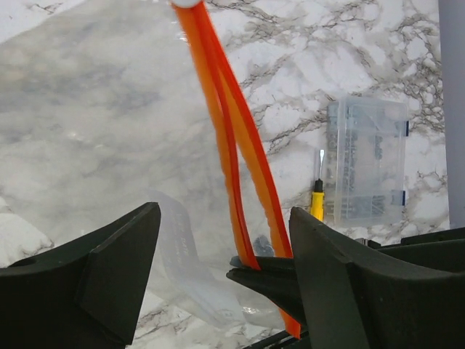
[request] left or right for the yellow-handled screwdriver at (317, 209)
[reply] Right
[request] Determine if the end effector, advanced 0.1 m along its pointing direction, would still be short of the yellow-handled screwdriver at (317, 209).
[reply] Yes
